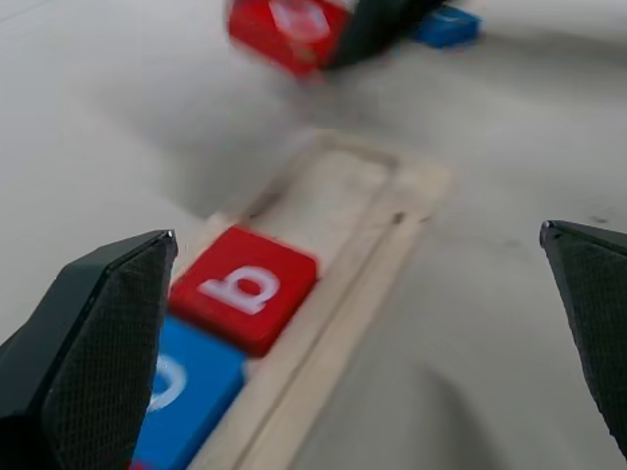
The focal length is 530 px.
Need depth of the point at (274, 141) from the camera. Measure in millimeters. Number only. 208
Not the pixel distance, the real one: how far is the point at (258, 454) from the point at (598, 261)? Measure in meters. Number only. 0.078
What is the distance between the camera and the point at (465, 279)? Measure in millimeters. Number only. 153
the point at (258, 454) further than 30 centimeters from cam no
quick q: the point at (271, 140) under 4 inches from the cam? no
